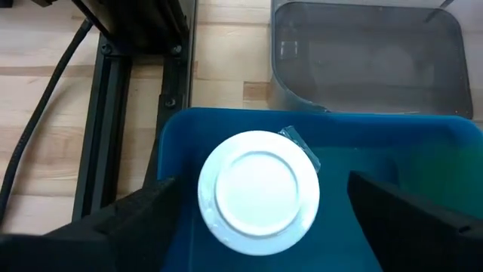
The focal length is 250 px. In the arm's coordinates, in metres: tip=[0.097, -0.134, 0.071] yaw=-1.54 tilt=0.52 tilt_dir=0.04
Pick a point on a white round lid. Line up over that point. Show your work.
White round lid: at (259, 193)
Going straight down, the gripper lands at: (266, 180)
Offset right in the picture ≈ -0.004 m
Offset up in the picture ≈ -0.004 m
Picture right, in the arm's axes = (cos(yaw), sin(yaw)) = (cos(-1.54), sin(-1.54)) = (0.031, -1.000)
Picture up, in the arm's axes = (-sin(yaw), cos(yaw)) = (1.000, 0.031)
Move = offset right × picture right + offset up × picture up = -0.004 × (0.031, -1.000) + (-0.004) × (1.000, 0.031) = (-0.004, 0.004) m
New position = tip + move = (0.097, -0.134) + (-0.004, 0.004) = (0.093, -0.130) m
Distance to move = √((-0.004)² + 0.004²) = 0.006 m
Lined up before moving (within 0.02 m)? 0.006 < 0.02, so yes
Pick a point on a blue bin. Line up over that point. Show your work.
Blue bin: at (418, 152)
Going straight down, the gripper lands at: (266, 180)
Offset right in the picture ≈ 0.122 m
Offset up in the picture ≈ 0.020 m
Picture right, in the arm's axes = (cos(yaw), sin(yaw)) = (cos(-1.54), sin(-1.54)) = (0.031, -1.000)
Picture up, in the arm's axes = (-sin(yaw), cos(yaw)) = (1.000, 0.031)
Move = offset right × picture right + offset up × picture up = 0.122 × (0.031, -1.000) + 0.020 × (1.000, 0.031) = (0.024, -0.121) m
New position = tip + move = (0.097, -0.134) + (0.024, -0.121) = (0.121, -0.255) m
Distance to move = √(0.024² + (-0.121)²) = 0.123 m
Lined up before moving (within 0.02 m)? 0.123 ≥ 0.02, so no
